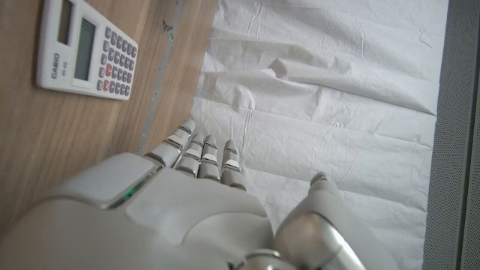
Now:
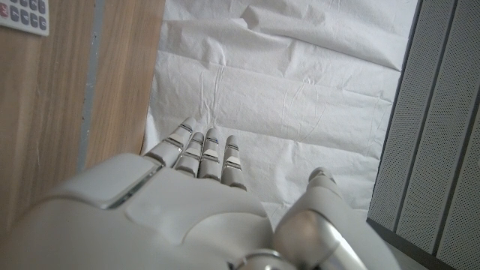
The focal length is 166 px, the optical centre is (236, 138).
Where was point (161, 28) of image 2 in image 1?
[199, 78]
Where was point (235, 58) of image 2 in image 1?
[264, 103]
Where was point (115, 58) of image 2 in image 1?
[165, 108]
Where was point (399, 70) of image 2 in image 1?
[434, 114]
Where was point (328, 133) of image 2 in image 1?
[363, 179]
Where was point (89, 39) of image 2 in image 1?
[151, 96]
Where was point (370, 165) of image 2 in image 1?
[416, 218]
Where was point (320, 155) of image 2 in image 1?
[356, 203]
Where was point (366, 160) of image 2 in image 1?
[410, 211]
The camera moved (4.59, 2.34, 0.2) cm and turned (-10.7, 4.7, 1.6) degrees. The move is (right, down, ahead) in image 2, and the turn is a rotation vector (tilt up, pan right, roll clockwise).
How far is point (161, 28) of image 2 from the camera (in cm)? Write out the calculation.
In image 1: (199, 78)
Lens distortion: small, but non-square pixels can throw off triangulation
Depth ≈ 47.4 cm
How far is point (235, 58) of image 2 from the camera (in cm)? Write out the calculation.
In image 1: (264, 103)
Lens distortion: small, but non-square pixels can throw off triangulation
Depth ≈ 52.3 cm
